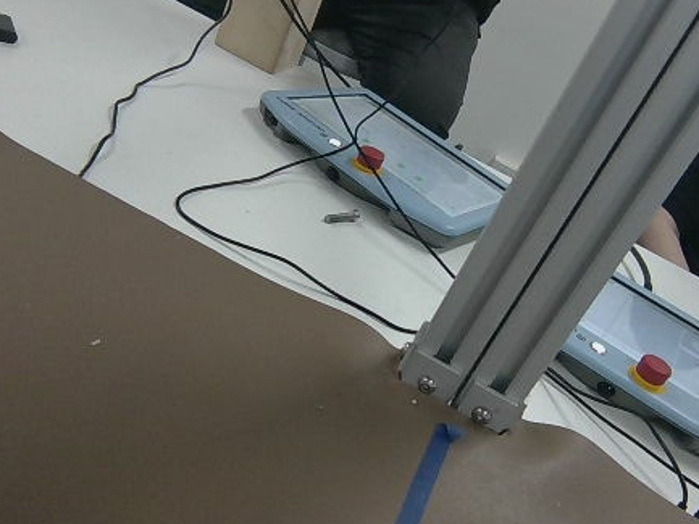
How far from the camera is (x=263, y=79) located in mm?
1008

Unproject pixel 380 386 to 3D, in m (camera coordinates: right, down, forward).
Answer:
(0.016, 0.065, 0.395)

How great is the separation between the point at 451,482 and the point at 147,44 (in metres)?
0.76

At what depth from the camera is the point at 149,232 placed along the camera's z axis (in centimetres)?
43.1

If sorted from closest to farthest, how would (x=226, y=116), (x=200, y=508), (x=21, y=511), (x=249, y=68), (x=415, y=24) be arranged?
1. (x=21, y=511)
2. (x=200, y=508)
3. (x=226, y=116)
4. (x=249, y=68)
5. (x=415, y=24)

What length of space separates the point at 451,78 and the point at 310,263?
2.181 feet

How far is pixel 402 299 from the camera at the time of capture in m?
0.69

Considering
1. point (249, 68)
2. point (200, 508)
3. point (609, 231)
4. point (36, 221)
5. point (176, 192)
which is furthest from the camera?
point (249, 68)

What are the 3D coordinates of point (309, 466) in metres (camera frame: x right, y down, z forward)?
(-0.018, 0.091, 0.334)

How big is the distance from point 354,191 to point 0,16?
417mm

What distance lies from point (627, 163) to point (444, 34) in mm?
1025

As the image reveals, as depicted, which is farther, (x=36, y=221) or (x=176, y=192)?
(x=176, y=192)

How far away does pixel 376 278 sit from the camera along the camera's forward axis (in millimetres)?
707

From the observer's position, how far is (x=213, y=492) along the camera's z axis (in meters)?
0.30

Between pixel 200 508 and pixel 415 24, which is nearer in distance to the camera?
pixel 200 508

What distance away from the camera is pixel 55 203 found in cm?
42.0

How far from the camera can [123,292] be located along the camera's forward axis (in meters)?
0.38

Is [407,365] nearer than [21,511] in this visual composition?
No

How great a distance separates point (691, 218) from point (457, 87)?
21.21 inches

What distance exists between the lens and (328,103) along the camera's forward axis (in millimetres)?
939

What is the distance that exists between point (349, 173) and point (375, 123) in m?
0.17

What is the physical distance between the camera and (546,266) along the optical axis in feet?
1.15

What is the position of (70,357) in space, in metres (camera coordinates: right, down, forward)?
(-0.121, 0.041, 0.333)
